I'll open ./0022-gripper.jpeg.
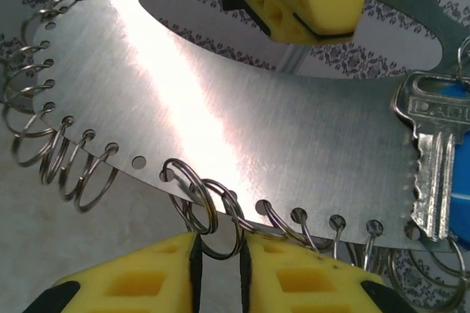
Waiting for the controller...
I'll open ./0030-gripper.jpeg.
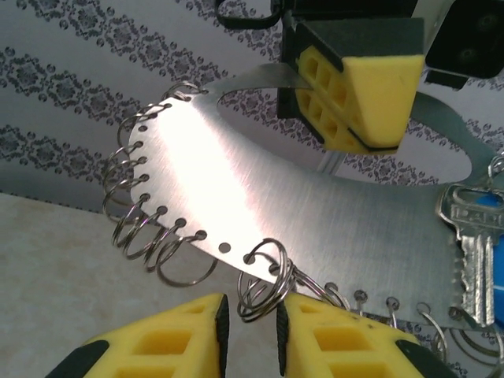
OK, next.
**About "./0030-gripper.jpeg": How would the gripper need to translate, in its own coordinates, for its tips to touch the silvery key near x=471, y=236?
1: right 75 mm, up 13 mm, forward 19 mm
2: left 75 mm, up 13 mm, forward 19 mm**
1

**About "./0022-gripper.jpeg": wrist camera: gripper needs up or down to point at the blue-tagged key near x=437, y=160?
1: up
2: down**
1

